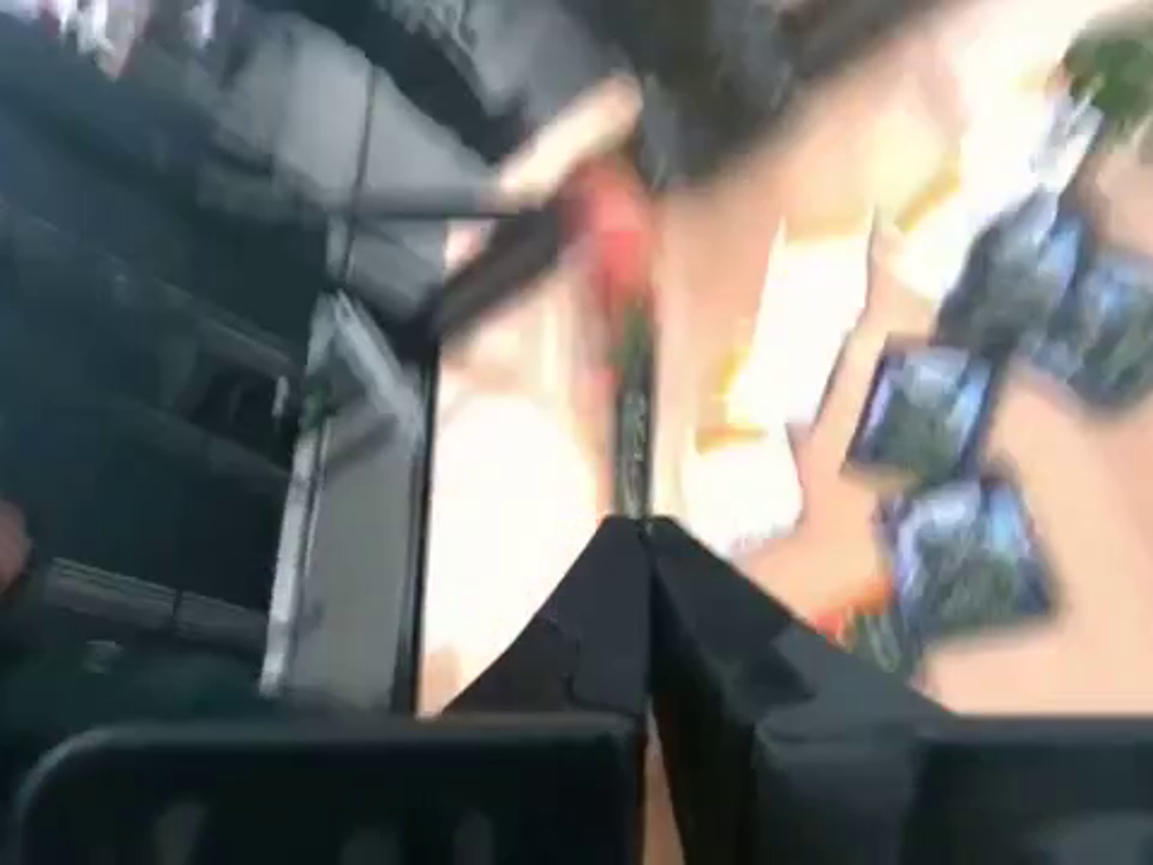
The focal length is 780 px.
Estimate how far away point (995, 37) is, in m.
0.463
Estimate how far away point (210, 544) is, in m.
2.439
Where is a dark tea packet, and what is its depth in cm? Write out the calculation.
Position in the image: (959, 541)
Edges: (949, 481), (983, 629)
Span in pixels = sqrt((983 - 949)^2 + (629 - 481)^2) = 152 px
Actual span: about 7.1 cm
Depth = focal length * actual span / span in pixels = 780 * 7.1 / 152 = 36.4 cm
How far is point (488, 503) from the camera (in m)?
0.630
